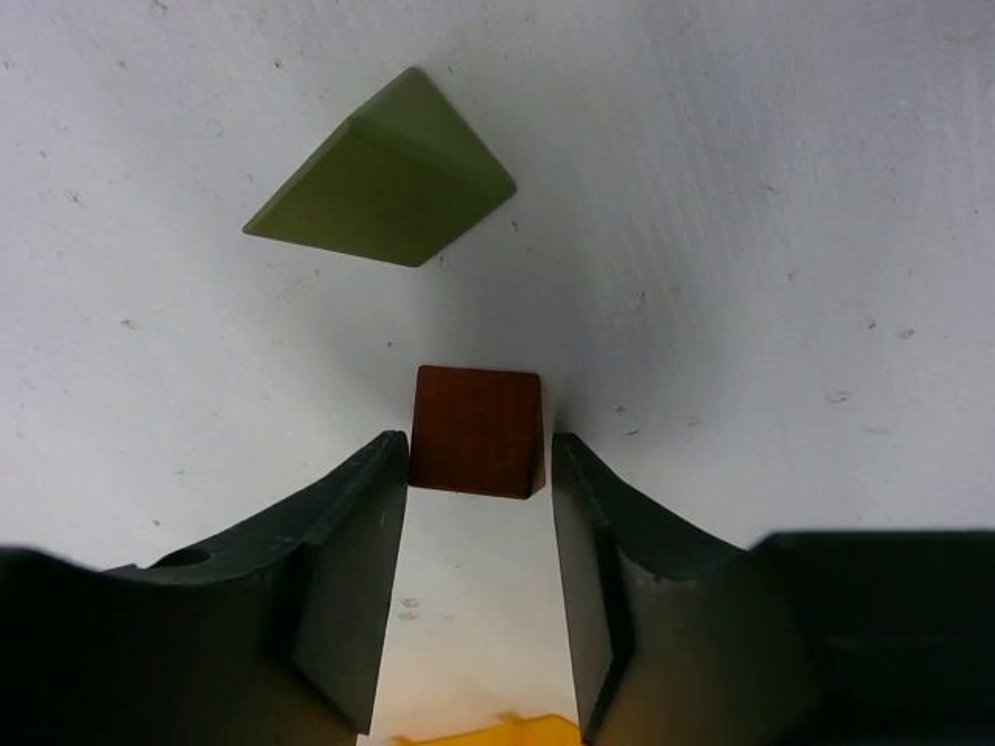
Relative to the dark red block at column 478, row 418, is the olive-green block at column 401, row 179 farther from or closer to the camera?
closer

In the robot's view, is the dark red block at column 478, row 418 narrower than 2 inches? Write 1 for yes and 0 for no.
1

For moving the olive-green block at column 401, row 179 to the dark red block at column 478, row 418, state the direction in the image: up or down.
down

